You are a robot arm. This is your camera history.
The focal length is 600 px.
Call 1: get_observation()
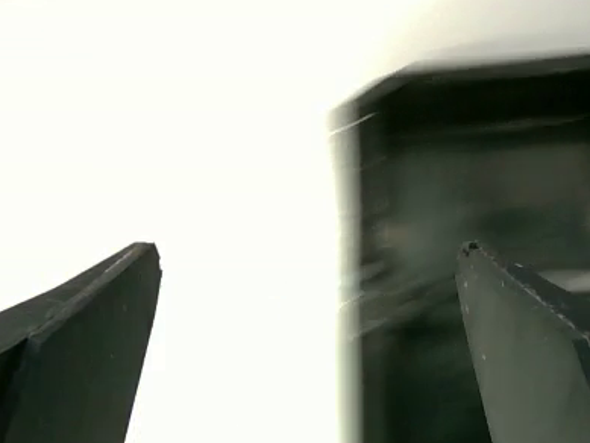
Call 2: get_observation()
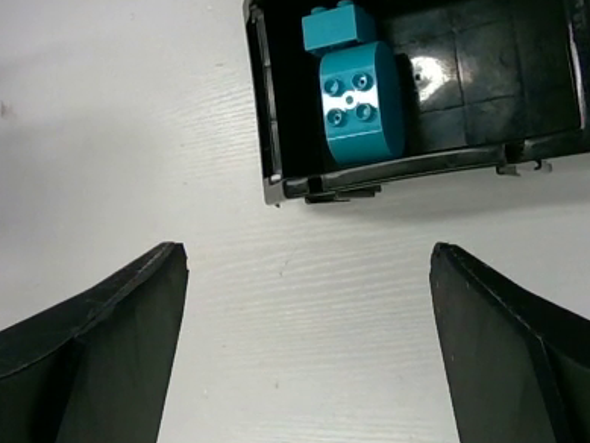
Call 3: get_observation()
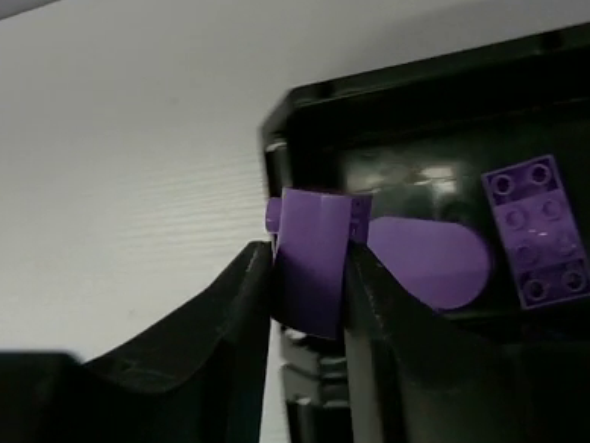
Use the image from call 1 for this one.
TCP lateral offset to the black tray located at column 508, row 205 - 123 mm to the right.
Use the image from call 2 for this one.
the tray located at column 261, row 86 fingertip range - 195 mm.
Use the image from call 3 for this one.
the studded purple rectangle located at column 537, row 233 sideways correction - 101 mm to the right.
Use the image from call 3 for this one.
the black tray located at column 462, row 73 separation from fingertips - 118 mm.
